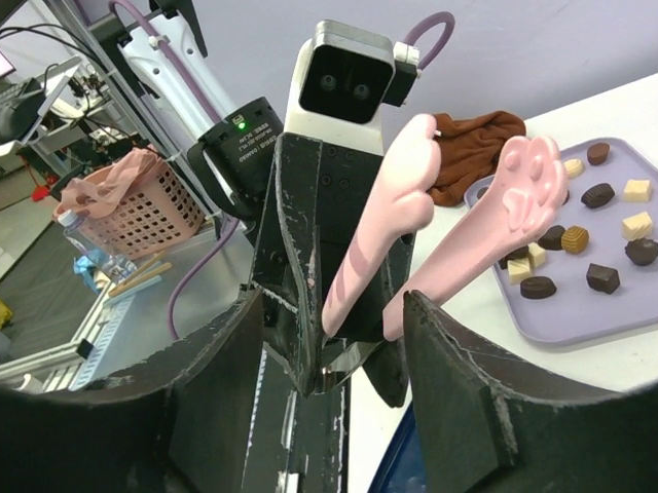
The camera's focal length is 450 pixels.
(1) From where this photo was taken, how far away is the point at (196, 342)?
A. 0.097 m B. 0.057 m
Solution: A
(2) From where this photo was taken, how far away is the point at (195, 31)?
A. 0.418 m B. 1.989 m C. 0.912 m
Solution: A
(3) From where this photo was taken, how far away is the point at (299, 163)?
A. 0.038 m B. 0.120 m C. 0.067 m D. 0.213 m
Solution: D
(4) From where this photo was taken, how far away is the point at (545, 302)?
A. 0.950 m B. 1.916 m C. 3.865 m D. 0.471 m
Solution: D
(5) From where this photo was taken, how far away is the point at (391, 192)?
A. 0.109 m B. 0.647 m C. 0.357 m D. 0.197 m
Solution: A
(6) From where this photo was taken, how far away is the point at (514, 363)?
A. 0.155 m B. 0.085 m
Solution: B
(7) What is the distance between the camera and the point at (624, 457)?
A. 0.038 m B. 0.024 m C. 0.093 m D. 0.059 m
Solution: A
